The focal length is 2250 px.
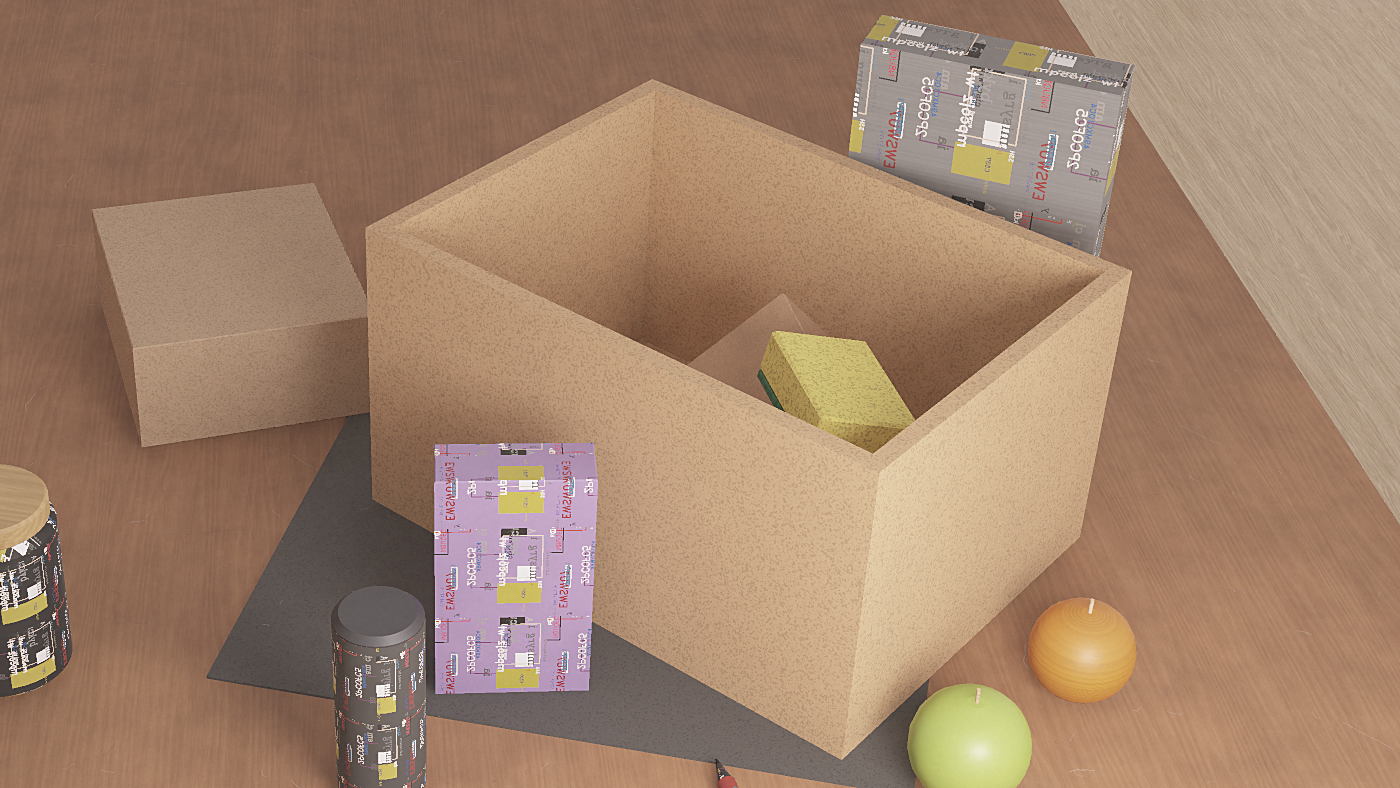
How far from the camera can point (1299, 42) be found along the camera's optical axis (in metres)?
4.234

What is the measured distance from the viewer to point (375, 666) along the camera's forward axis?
126.4cm

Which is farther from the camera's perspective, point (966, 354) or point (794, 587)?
point (966, 354)

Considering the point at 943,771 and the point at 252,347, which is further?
the point at 252,347

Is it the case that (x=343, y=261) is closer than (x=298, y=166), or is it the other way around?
(x=343, y=261)

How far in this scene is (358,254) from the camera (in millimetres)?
1856

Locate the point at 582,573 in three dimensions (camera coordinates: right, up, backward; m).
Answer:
(-0.072, -0.110, -1.373)

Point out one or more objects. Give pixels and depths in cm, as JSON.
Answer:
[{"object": "can", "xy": [379, 689], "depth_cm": 127.4}, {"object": "box", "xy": [232, 313], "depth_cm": 161.0}]

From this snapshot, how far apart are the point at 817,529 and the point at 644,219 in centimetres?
45.3

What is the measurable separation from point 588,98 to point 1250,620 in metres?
0.871

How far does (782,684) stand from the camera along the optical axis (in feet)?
4.573

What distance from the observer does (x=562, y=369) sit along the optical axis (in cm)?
139.6

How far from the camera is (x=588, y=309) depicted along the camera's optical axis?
168.7cm

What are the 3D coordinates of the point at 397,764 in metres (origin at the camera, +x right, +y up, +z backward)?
(-0.176, -0.216, -1.311)

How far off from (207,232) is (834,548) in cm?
63.1

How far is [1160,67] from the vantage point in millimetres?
4105

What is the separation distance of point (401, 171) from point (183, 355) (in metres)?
0.441

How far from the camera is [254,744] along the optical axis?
54.01 inches
